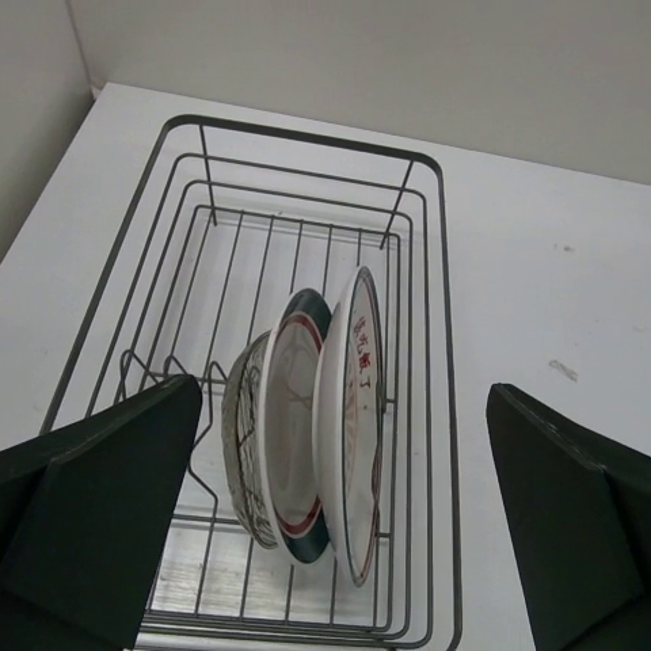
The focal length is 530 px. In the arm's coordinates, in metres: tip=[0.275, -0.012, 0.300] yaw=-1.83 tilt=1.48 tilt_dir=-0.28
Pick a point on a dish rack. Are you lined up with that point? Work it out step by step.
Dish rack: pixel (308, 136)
Where the gripper would land if it went straight down: (293, 541)
Offset right in the image ≈ -0.015 m (as if seen from straight overhead; perspective puts the point's pixel right of the landing spot)
Offset up in the image ≈ 0.346 m
Image right, in the arm's axes = (cos(yaw), sin(yaw)) = (cos(-1.83), sin(-1.83)) = (-0.256, -0.967)
Image up, in the arm's axes = (-sin(yaw), cos(yaw)) = (0.967, -0.256)
Move = offset right × image right + offset up × image up = -0.015 × (-0.256, -0.967) + 0.346 × (0.967, -0.256) = (0.338, -0.074) m
New position = tip + move = (0.275, -0.012) + (0.338, -0.074) = (0.613, -0.086) m
Distance to move = √(0.338² + (-0.074)²) = 0.346 m
Lined up (within 0.02 m)? 0.346 ≥ 0.02, so no
